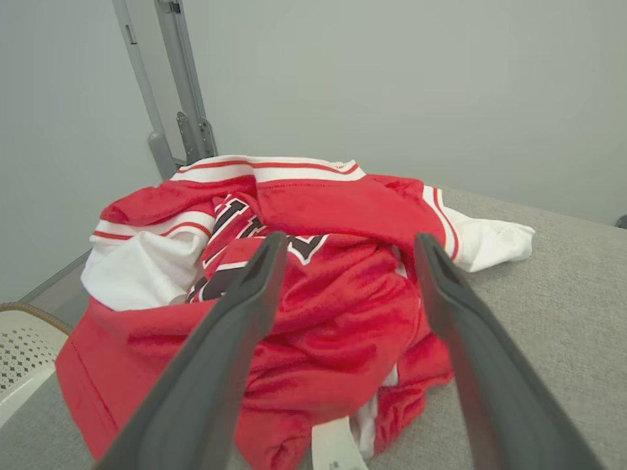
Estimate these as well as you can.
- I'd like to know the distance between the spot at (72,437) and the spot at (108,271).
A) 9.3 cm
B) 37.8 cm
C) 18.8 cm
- A) 9.3 cm
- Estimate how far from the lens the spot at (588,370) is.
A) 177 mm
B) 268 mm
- A) 177 mm
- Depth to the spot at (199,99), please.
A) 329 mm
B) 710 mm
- B) 710 mm
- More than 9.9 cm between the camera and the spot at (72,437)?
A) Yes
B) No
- A) Yes
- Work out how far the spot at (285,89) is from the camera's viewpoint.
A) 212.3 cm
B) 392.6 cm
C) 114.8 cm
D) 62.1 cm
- D) 62.1 cm
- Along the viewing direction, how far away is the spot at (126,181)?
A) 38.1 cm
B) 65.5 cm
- B) 65.5 cm
